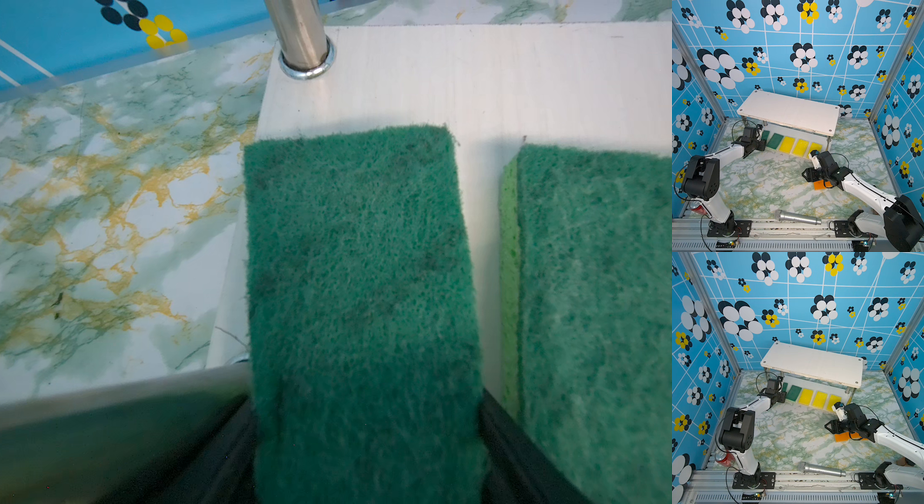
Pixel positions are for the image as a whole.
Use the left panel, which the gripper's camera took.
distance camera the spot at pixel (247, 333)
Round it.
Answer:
about 12cm
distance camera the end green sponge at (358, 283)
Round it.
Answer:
about 9cm
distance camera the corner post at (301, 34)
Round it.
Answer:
about 13cm
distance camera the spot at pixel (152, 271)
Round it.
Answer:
about 22cm
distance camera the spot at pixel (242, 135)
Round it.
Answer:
about 23cm
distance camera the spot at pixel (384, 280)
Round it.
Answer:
about 9cm
